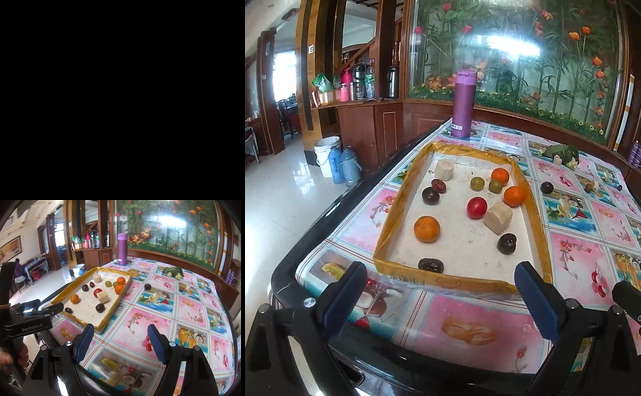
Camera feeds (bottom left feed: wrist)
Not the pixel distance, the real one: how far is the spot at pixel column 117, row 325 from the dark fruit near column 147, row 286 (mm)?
197 mm
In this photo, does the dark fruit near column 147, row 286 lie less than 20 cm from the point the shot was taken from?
nope
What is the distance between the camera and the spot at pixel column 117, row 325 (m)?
0.227 m
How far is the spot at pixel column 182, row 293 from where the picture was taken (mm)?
331 mm
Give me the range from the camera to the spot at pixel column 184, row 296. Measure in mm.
315 mm
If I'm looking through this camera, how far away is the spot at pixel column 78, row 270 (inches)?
67.9 in
